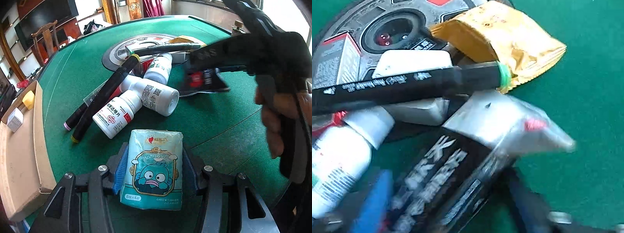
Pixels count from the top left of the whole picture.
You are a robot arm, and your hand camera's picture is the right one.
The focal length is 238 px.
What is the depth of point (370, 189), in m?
0.10
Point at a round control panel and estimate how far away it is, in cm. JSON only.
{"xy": [409, 23], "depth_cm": 22.1}
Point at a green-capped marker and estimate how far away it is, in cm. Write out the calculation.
Position in the image: (394, 88)
Edges: (386, 76), (390, 104)
Size in the image = √((390 − 386)² + (104 − 76)²) = 28 px
True size ≈ 1.6 cm
Depth = focal length × true size ÷ size in the image = 238 × 1.6 ÷ 28 = 13.6 cm
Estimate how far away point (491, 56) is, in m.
0.15
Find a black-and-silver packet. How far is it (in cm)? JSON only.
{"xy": [448, 187], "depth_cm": 9.9}
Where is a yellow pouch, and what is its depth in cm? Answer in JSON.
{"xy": [505, 38], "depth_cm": 14.5}
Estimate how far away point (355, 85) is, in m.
0.13
